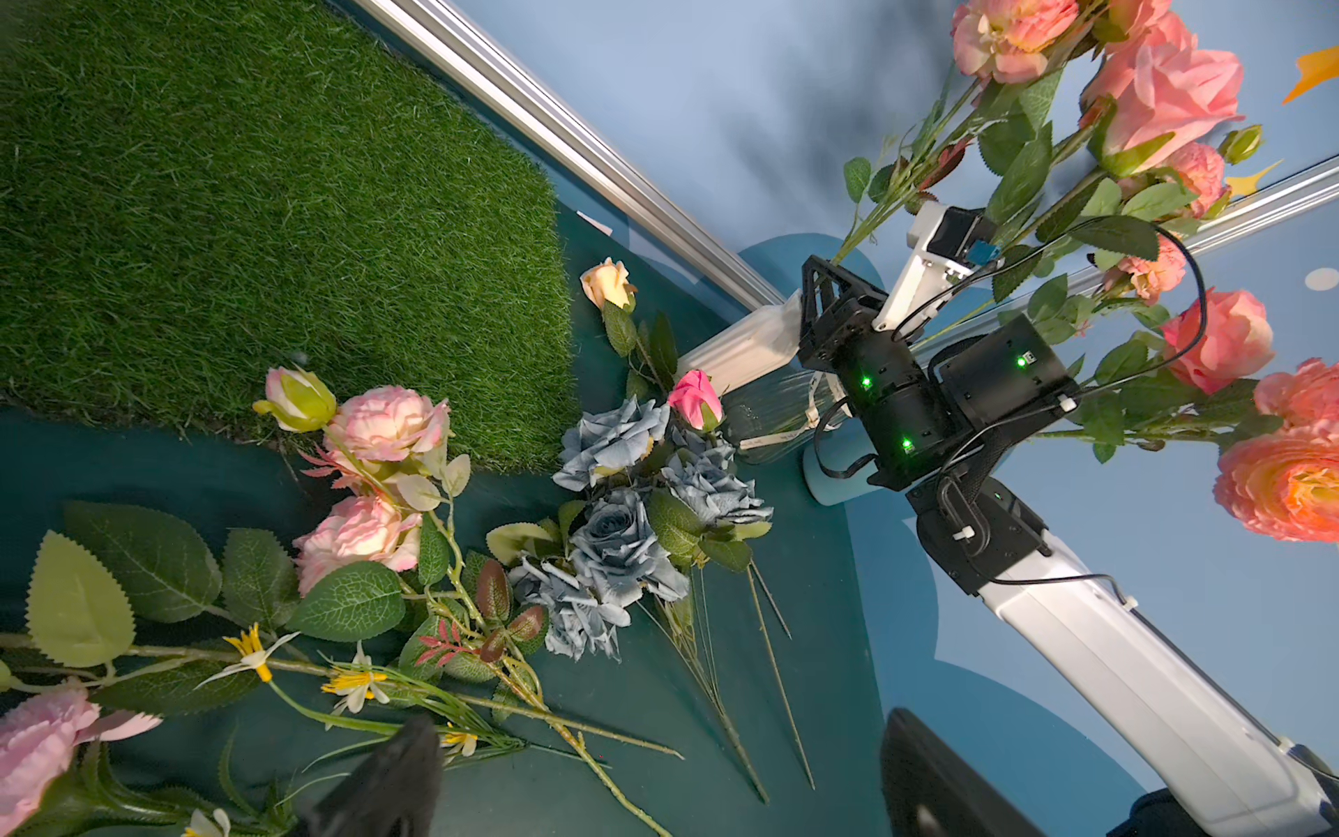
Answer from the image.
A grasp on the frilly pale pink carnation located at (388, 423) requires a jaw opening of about 3.8 cm.
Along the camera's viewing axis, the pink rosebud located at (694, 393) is 42.9 cm out.
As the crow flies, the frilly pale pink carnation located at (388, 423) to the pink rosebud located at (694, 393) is 25.5 cm.
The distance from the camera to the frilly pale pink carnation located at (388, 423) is 24.6 cm.
